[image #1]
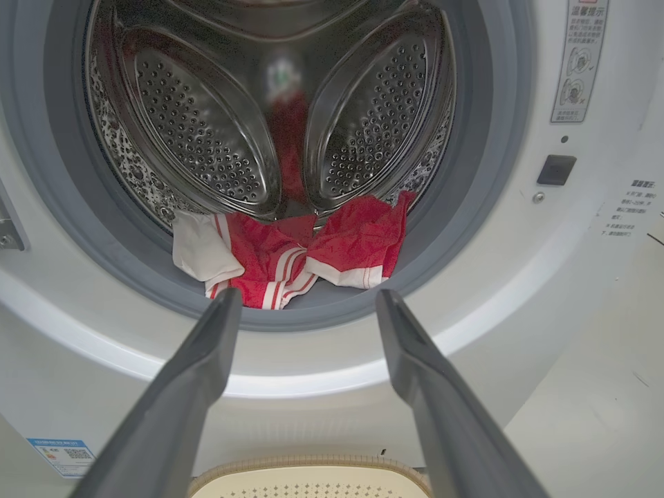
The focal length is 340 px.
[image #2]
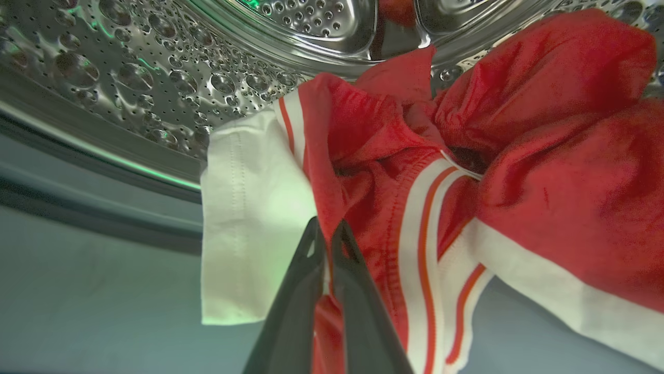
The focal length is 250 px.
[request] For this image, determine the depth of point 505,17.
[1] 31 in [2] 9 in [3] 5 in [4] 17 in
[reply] 2
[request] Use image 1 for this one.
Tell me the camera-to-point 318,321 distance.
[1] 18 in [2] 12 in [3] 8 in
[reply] 2
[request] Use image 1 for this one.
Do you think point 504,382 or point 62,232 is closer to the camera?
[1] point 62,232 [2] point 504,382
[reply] 1
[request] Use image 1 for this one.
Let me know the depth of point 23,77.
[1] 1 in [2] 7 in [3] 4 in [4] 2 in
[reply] 2
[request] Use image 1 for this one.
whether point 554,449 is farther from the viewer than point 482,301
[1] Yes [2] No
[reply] 1
